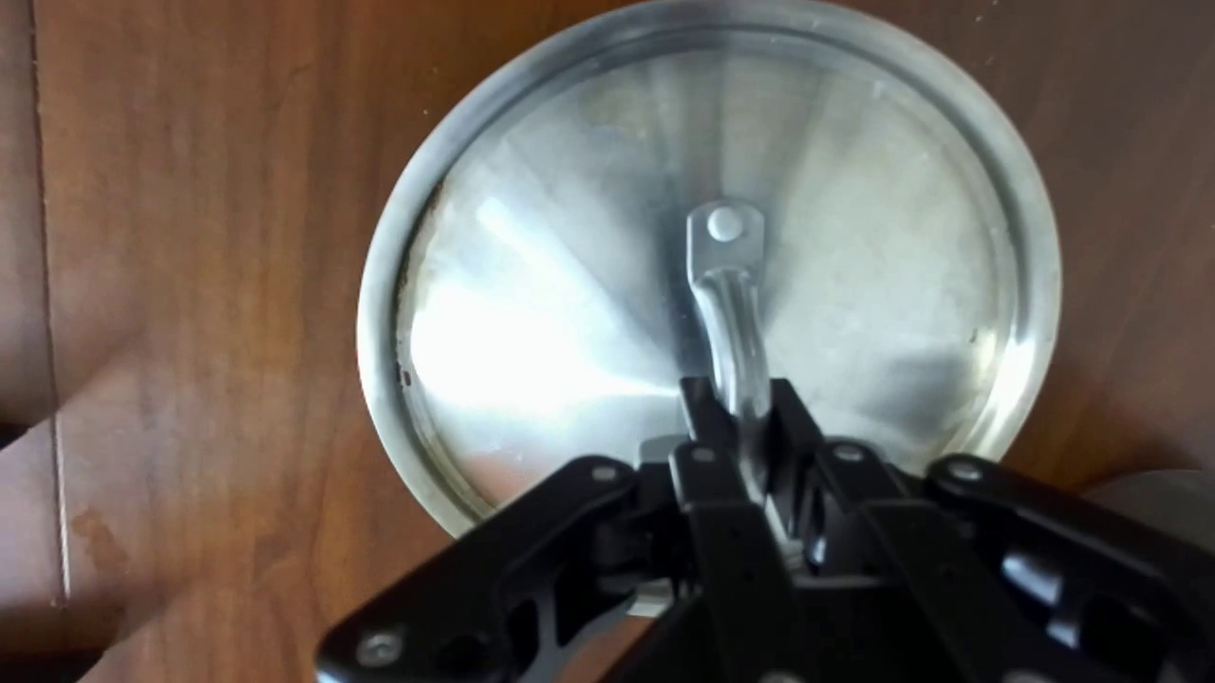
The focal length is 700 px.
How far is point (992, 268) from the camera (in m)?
0.179
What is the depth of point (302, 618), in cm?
24.2
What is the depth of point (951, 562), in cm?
9.1
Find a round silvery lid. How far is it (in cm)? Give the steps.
Pixel: (774, 107)
Opposite edges: (360, 294), (1047, 201)
Apparent size = √((1047 − 360)² + (294 − 201)²) = 693 px
Real size ≈ 17.4 cm
Depth = focal length × real size / apparent size = 700 × 17.4 / 693 = 17.6 cm
